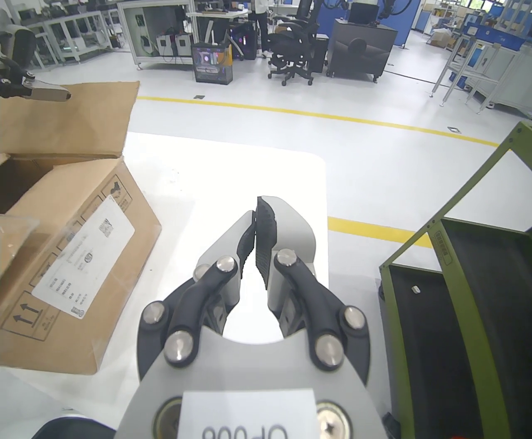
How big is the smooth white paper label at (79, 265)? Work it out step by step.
Actual size ≈ 13.3 cm
Edges: (55, 307), (117, 204)
Size in the image = √((117 - 55)² + (307 - 204)²) = 120 px
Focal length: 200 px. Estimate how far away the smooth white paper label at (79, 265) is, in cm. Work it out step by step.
Distance = focal length · actual size / size in the image = 200 · 13.3 / 120 = 22.2 cm
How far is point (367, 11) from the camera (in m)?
2.321
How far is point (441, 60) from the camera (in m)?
3.918
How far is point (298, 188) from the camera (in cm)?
46.3
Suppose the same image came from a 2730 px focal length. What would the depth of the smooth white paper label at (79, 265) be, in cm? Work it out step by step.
Distance = focal length · actual size / size in the image = 2730 · 13.3 / 120 = 302.6 cm
